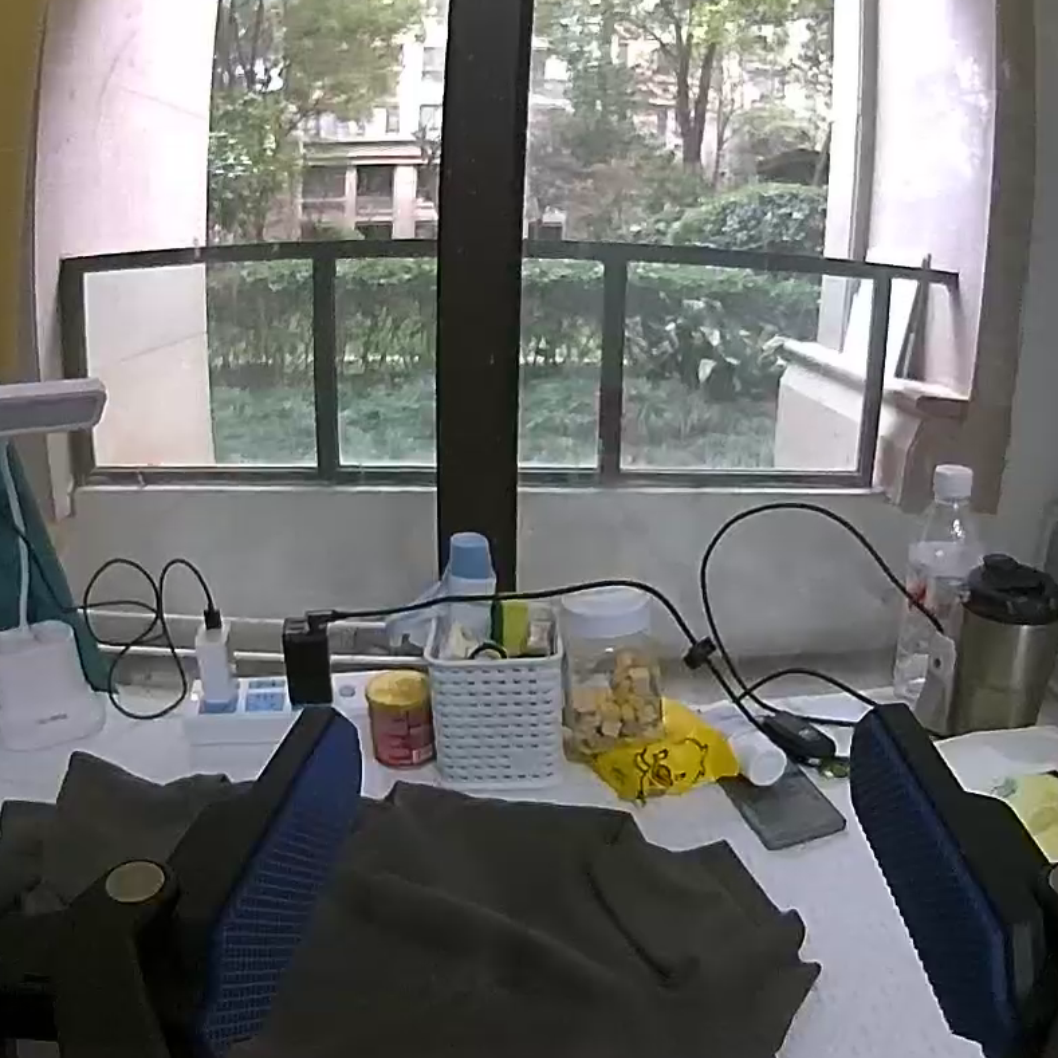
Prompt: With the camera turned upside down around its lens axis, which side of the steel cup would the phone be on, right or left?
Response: Right

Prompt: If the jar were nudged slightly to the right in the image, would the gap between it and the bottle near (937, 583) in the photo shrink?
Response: Yes

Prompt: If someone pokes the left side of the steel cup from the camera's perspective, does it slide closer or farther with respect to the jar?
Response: Farther

